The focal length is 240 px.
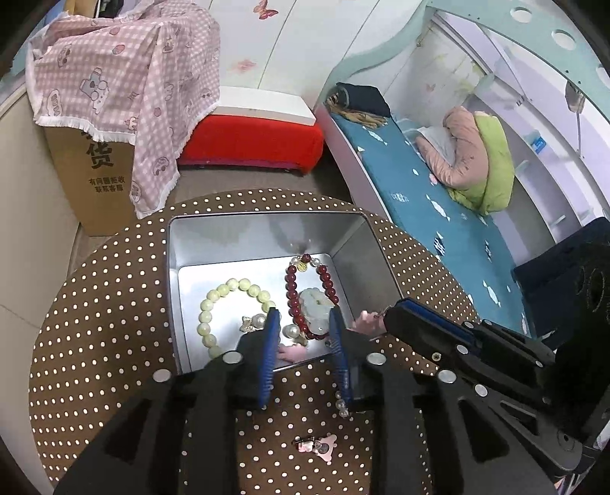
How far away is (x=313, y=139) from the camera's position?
1.149 meters

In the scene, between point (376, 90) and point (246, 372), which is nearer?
point (246, 372)

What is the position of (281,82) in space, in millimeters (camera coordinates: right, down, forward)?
(-144, -1007, 1093)

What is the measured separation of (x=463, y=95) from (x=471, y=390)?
2.192 m

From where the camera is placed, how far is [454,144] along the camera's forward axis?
43.71 inches

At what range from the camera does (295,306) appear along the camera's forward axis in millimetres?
190

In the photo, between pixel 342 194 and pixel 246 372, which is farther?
pixel 342 194

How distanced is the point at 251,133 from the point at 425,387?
117.2 centimetres

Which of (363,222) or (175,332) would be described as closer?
(175,332)

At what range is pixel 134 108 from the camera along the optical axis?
370 millimetres

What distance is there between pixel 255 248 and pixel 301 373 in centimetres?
10.6

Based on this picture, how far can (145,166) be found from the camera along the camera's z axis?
0.453m

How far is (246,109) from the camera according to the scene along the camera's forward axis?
36.22 inches

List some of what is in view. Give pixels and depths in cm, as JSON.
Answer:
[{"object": "brown white-dotted round tabletop", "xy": [114, 305], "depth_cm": 13.7}]

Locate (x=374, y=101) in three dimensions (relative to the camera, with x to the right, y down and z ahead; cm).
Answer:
(38.8, -87.1, 109.0)

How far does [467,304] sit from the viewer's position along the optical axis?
0.289 meters

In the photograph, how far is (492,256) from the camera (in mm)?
1046

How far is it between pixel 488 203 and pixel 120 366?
1622 millimetres
